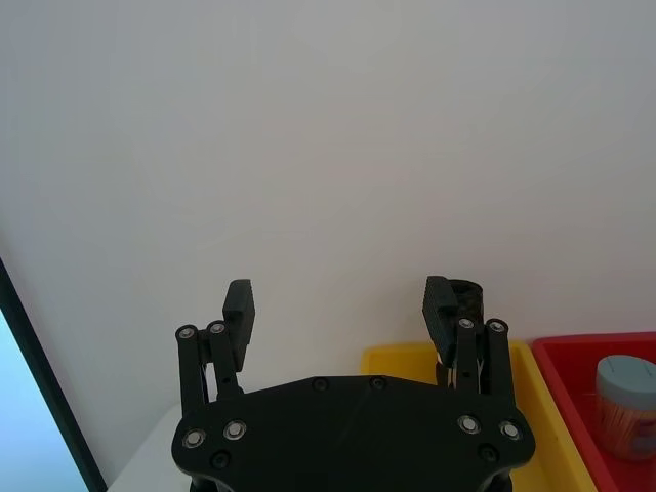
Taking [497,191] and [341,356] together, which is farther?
[341,356]

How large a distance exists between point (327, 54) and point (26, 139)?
0.327m

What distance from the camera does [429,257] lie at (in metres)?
0.412

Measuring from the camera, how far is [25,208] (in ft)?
1.462

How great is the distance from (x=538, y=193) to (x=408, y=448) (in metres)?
0.350

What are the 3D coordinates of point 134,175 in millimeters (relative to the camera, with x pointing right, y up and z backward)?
(-201, 75, -419)

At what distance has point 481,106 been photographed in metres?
0.360

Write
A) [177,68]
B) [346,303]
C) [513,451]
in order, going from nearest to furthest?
[513,451] → [177,68] → [346,303]

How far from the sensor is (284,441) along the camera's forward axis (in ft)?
0.334

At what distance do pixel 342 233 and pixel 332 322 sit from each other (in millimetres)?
104

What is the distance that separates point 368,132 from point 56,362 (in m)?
0.482

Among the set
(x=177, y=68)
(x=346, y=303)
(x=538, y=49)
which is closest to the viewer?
(x=538, y=49)

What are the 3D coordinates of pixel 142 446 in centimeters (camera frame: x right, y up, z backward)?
(-23.0, -24.9, -49.9)

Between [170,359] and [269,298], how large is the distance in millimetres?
152

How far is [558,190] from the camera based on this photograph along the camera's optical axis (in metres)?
0.378

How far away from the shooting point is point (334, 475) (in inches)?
3.69

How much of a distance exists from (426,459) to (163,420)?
1.660 feet

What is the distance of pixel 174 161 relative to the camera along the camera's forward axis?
40.9cm

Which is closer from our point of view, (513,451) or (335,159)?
(513,451)

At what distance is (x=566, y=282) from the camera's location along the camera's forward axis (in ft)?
1.329

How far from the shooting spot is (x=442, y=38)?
0.344m

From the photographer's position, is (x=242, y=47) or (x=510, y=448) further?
(x=242, y=47)

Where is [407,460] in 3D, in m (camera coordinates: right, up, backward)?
(0.019, -0.051, -0.096)
